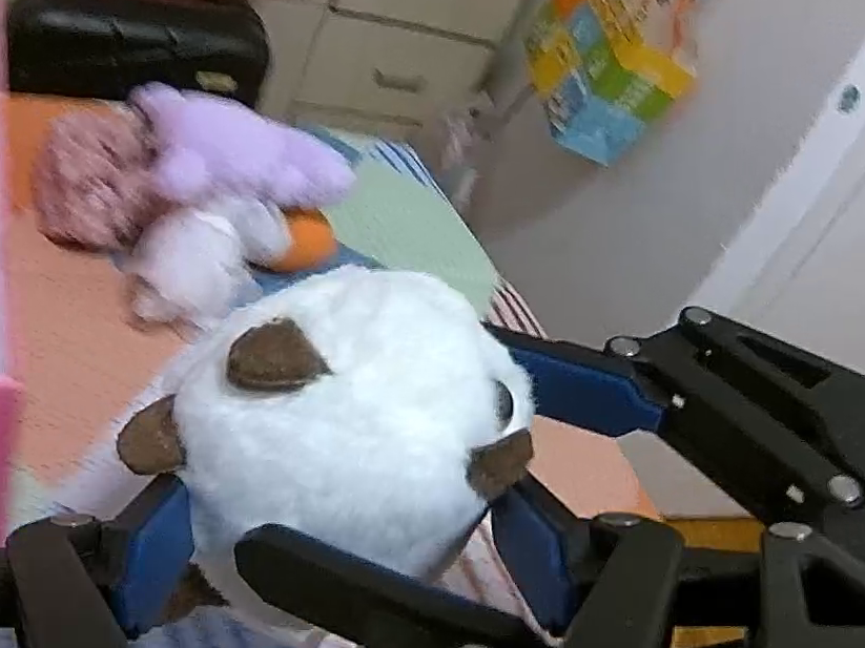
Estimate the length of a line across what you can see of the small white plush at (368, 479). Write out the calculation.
Real size ≈ 6.1 cm
Edges: (239, 311), (438, 571)
Size in the image = √((438 − 239)² + (571 − 311)²) = 327 px
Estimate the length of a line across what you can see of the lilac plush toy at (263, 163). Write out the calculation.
Real size ≈ 9.8 cm
Edges: (156, 141), (352, 182)
Size in the image = √((352 − 156)² + (182 − 141)²) = 200 px
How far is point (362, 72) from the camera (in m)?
1.307
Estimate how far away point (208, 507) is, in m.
0.134
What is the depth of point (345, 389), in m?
0.134
